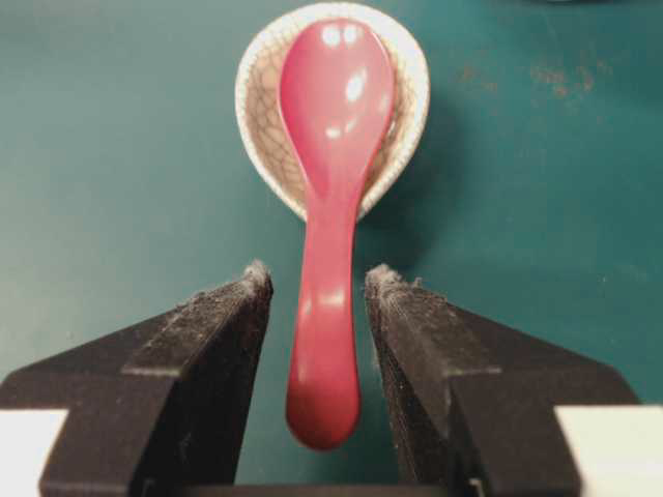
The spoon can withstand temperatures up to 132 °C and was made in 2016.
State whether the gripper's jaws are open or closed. The gripper's jaws are open.
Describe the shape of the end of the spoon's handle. The end of the handle is rounded.
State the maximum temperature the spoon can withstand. 132 °C
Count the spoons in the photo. One spoon
Give the depth of the handle at pixel (326, 343) relative to the camera. Roughly 15.9 centimeters.
